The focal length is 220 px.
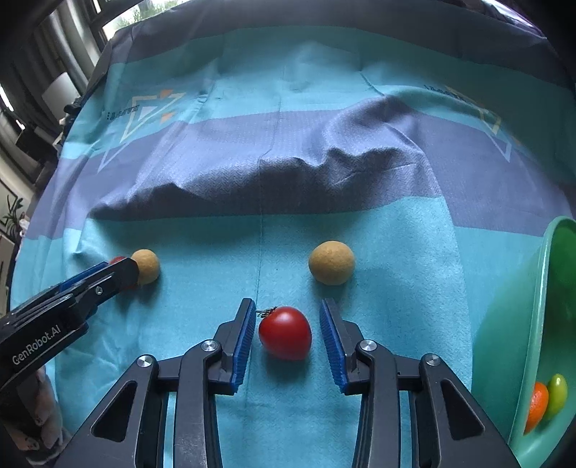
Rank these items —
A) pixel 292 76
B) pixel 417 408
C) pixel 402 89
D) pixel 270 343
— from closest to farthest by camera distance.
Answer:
1. pixel 417 408
2. pixel 270 343
3. pixel 402 89
4. pixel 292 76

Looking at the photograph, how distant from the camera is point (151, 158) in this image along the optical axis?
0.620ft

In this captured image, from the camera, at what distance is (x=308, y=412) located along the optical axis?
101 millimetres

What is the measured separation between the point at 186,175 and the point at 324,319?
0.143m

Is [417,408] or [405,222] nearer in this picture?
[417,408]

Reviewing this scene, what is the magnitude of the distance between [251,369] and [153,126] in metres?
0.339

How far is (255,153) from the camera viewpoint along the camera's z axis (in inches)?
6.48

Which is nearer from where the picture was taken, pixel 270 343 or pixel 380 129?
pixel 270 343

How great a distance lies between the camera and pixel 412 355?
94 millimetres

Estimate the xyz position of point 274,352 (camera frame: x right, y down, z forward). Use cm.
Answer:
(-0.6, 5.5, 10.7)

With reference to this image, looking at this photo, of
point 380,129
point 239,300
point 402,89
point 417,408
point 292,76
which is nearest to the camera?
point 417,408

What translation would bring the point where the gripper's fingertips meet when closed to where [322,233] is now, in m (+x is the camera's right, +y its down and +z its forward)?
(0.022, -0.045, 0.015)

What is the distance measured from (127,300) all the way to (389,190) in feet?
0.698

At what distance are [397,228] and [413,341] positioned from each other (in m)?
0.066

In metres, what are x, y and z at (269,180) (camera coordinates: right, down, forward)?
(-0.012, -0.044, 0.143)

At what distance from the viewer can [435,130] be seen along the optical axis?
18.6cm

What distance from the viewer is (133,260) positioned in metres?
0.129

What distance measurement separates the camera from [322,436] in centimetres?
9.3

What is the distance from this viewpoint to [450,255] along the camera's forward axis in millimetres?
98

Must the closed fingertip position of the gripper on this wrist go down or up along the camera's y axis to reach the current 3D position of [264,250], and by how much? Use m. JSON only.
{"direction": "up", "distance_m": 0.034}

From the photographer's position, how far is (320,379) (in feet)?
0.362

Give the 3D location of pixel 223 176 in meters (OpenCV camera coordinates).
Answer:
(-0.044, -0.049, 0.145)

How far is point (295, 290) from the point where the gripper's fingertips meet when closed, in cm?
1.3

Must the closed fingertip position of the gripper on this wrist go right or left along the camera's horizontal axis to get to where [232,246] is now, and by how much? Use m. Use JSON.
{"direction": "left", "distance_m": 0.039}

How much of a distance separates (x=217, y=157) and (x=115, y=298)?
15.3cm

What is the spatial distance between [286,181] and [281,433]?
159 mm

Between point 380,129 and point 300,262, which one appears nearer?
point 300,262
